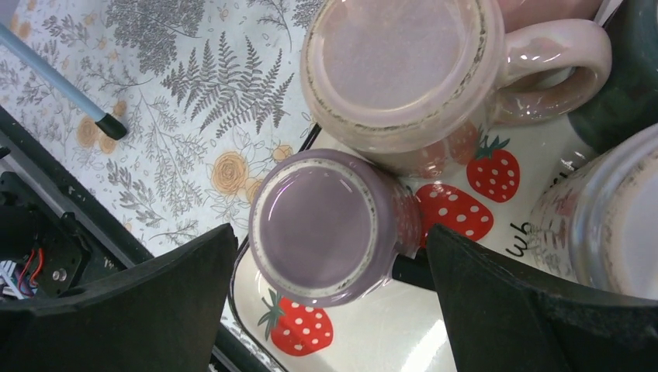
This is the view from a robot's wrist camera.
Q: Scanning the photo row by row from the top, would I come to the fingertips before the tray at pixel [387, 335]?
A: yes
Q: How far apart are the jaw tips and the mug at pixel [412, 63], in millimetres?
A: 77
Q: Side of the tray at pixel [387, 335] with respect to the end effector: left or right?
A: right
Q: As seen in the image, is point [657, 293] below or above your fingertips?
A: below
